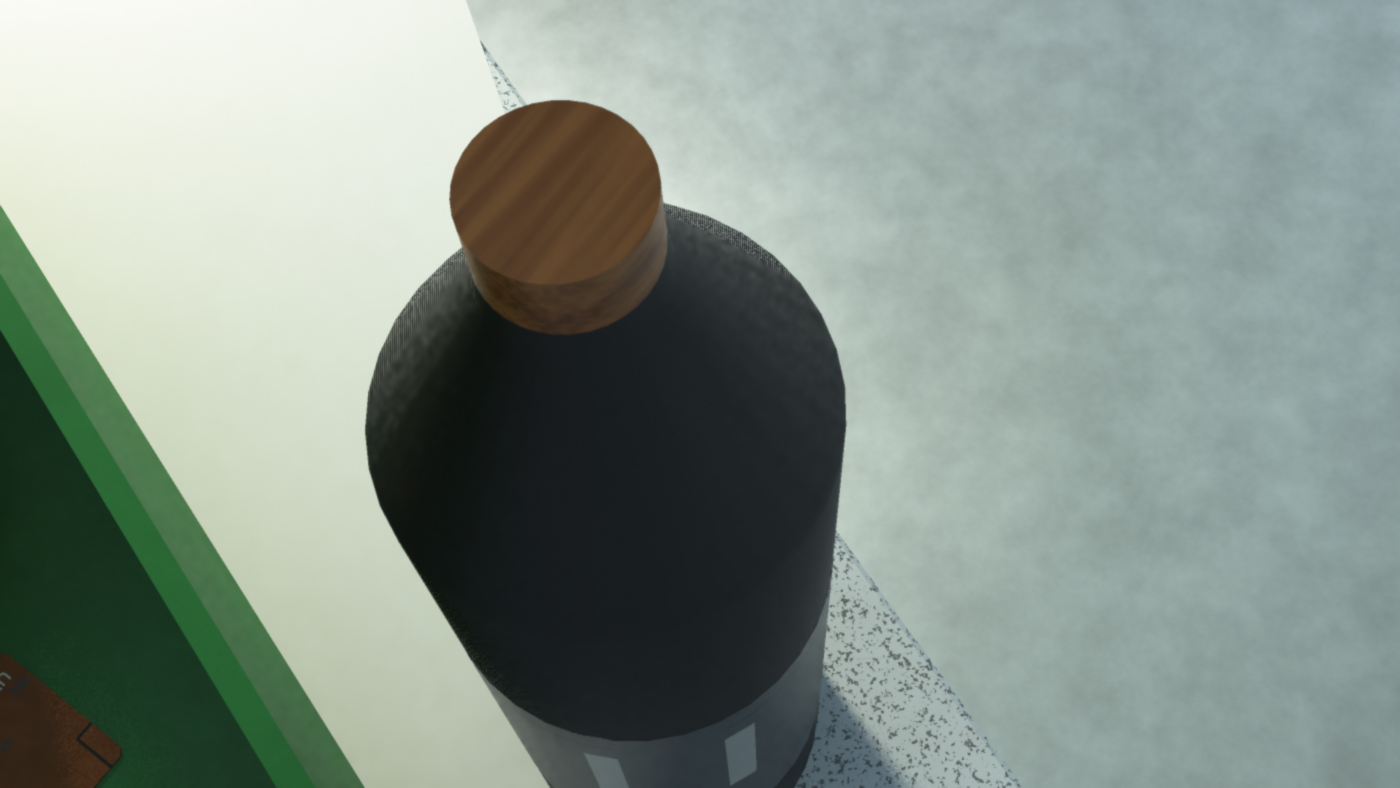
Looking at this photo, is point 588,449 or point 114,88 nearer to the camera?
point 588,449

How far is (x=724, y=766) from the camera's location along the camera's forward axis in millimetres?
413

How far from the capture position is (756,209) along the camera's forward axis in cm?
158.0

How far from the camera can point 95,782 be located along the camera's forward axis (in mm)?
523

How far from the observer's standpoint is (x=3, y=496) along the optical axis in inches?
22.16

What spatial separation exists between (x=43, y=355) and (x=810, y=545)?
0.780 ft

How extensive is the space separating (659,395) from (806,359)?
43 millimetres

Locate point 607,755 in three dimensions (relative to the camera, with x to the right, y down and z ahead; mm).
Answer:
(-21, 80, 386)

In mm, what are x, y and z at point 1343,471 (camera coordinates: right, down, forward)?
(540, 65, 1458)

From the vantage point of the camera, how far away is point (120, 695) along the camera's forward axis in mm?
535

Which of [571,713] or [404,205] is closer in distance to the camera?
[571,713]

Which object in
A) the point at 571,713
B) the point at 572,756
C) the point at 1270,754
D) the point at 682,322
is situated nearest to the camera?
the point at 682,322

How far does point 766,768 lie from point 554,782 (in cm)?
6.0

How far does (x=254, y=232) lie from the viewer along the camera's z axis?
60.2cm

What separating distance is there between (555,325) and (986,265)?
1.331m

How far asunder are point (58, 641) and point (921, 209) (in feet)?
3.718

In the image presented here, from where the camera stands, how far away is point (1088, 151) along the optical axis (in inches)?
62.64

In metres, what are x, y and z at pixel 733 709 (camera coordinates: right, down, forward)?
(0.007, 0.067, 0.368)

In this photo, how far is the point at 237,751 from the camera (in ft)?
1.727

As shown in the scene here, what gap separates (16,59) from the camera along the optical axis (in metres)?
0.635

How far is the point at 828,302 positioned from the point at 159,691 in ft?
3.470

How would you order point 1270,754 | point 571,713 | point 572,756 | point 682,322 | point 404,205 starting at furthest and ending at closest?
point 1270,754
point 404,205
point 572,756
point 571,713
point 682,322

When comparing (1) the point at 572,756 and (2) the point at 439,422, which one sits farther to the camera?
(1) the point at 572,756
